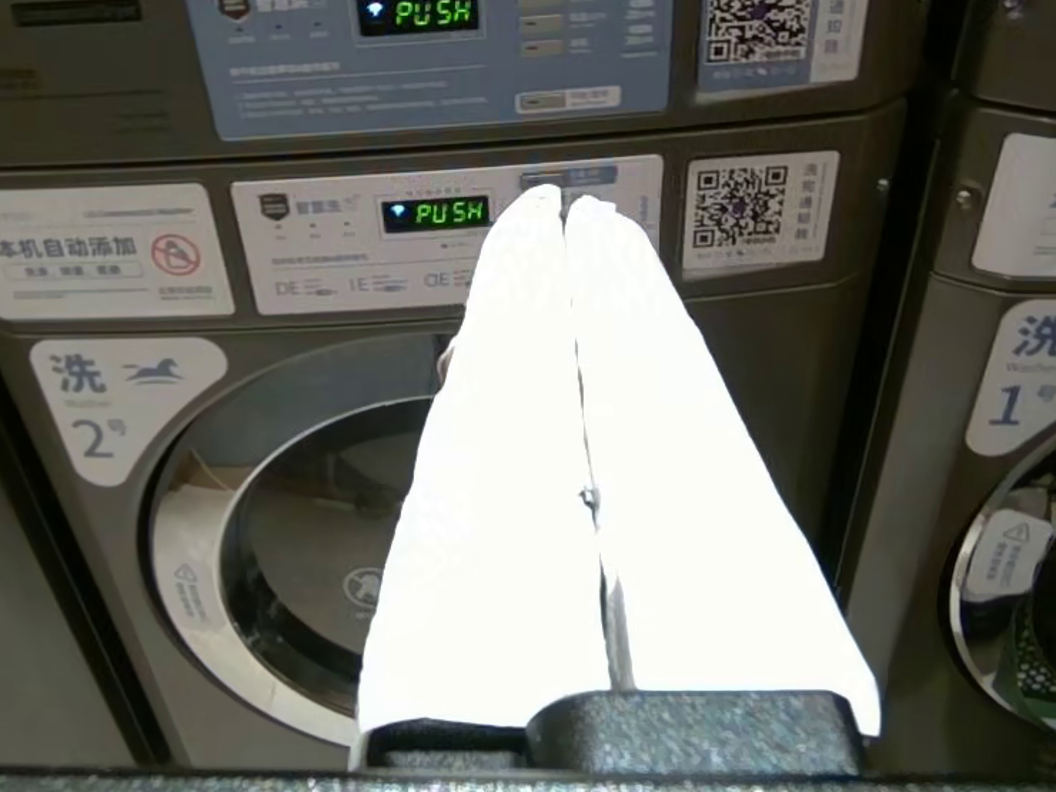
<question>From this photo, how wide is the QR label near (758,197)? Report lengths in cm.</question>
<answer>The QR label near (758,197): about 10.0 centimeters.</answer>
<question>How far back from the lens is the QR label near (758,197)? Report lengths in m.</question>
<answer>Looks like 0.639 meters.</answer>
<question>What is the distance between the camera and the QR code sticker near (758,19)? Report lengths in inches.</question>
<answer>Approximately 22.4 inches.</answer>
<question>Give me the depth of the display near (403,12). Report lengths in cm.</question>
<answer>Depth: 55.1 centimeters.</answer>
